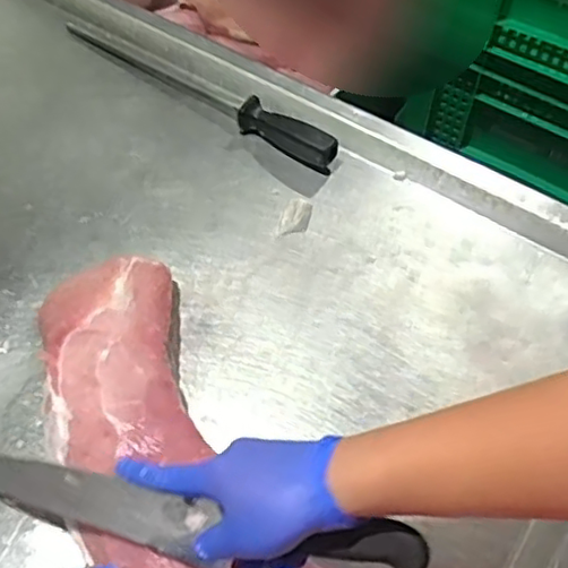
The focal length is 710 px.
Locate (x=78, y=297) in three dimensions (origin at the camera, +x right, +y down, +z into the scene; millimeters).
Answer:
(-182, 11, 630)

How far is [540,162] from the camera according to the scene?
1.160m

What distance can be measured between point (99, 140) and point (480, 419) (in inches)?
22.79

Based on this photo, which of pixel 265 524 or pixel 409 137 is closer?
pixel 265 524

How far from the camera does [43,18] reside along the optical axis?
93.6cm

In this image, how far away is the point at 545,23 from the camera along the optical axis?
0.999 metres

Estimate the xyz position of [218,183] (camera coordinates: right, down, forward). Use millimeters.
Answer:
(-71, -110, 776)

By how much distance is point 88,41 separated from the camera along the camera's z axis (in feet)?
2.994

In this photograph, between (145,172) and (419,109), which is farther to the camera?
(419,109)

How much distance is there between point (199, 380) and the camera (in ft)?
2.116

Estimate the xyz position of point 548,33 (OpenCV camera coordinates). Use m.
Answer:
(0.376, -0.357, 1.003)

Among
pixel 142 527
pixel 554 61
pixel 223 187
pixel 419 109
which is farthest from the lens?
pixel 419 109

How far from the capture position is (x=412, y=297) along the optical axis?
697 mm

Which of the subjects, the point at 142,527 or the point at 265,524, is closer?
the point at 265,524

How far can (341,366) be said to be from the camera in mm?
650

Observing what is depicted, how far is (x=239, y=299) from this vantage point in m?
0.695

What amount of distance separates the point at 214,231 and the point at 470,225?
26.6 centimetres

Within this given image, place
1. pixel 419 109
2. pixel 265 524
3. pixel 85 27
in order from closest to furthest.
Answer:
1. pixel 265 524
2. pixel 85 27
3. pixel 419 109

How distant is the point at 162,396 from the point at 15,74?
1.718ft

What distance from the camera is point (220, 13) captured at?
1591 mm

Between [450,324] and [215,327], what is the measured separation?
22.4 centimetres

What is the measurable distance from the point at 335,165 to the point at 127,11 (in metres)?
0.367

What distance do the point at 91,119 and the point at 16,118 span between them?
89 mm
